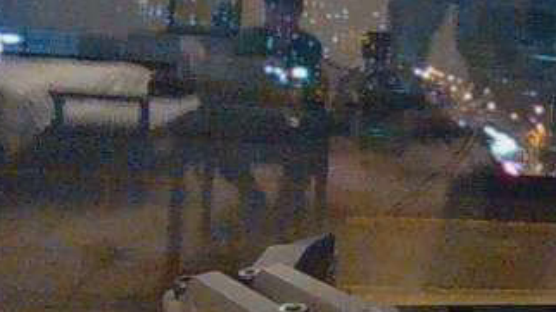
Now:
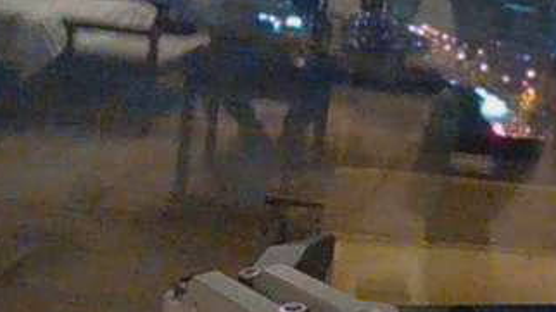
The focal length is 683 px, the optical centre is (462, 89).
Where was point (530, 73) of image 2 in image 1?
[538, 109]
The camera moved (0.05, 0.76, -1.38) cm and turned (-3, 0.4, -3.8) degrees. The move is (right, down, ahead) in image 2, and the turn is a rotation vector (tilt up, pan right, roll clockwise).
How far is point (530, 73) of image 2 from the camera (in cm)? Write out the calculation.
Same point in image 1: (538, 109)
Lens distortion: small
With the camera's turn undone = (538, 109) rotated by (3, -0.4, 3.8) degrees = (533, 78)
Shift in y = 78 - 73 = 5 px, too small to triangulate
Estimated depth ≈ 69.0 cm
